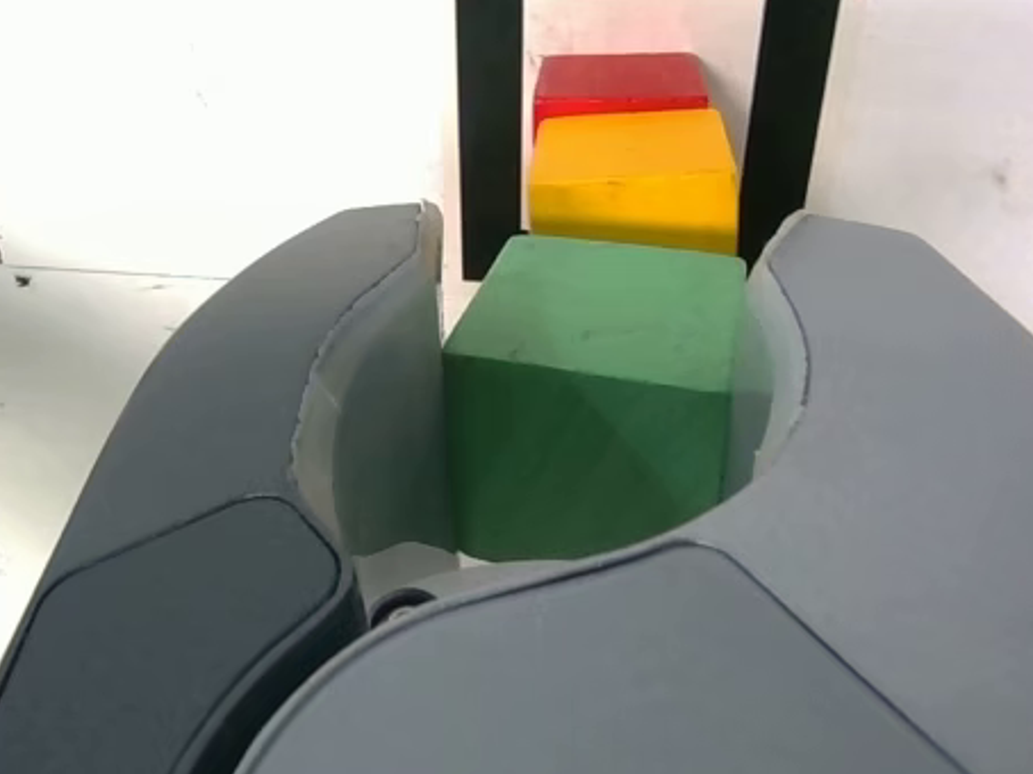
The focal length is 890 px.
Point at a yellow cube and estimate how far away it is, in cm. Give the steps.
Position in the image: (635, 180)
Edges: (529, 180), (736, 180)
Span in the image = 736 - 529 = 207 px
Physical span ≈ 3.9 cm
Depth = focal length · physical span / span in the image = 890 · 3.9 / 207 = 16.8 cm
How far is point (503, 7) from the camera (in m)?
0.24
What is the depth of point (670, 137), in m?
0.19
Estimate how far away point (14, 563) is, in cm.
38.4
